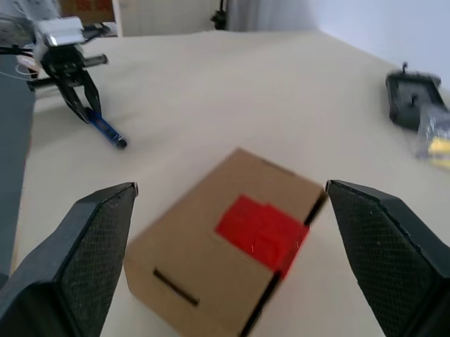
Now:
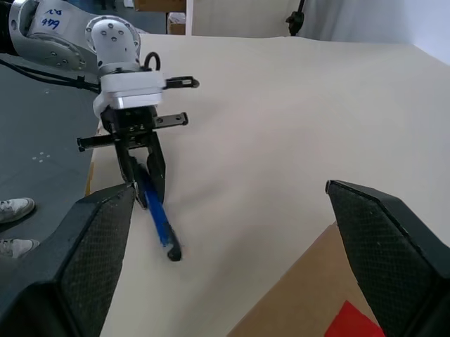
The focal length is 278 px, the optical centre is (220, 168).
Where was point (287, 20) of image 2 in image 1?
[211, 19]
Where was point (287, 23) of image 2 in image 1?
[212, 22]
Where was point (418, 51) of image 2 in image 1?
[323, 36]
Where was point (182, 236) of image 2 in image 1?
hidden
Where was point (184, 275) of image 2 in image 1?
hidden
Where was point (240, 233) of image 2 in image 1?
[173, 184]
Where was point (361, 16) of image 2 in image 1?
[276, 10]
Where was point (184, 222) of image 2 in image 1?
hidden
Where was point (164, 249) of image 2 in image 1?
hidden
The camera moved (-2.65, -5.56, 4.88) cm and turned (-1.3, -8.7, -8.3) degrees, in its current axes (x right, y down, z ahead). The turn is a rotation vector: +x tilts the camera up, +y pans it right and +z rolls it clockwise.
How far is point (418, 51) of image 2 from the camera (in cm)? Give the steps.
In image 1: (323, 36)
Lens distortion: small
Without the rotation = (323, 36) rotated by (1.3, 8.7, 8.3) degrees = (396, 38)
Disparity in x = 396 - 418 = -22 px
Pixels from centre = 396 - 220 = 176 px
Depth = (focal length * move right - pixels from centre * move ahead) / disparity = (278 * (-2.65) - 176 * 4.88) / (-22) = (-736.7 - 858.88) / (-22) = -1595.58 / (-22) = 72.5 cm
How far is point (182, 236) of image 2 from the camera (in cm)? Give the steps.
In image 1: hidden, so can't triangulate
Estimated depth: about 26.0 cm
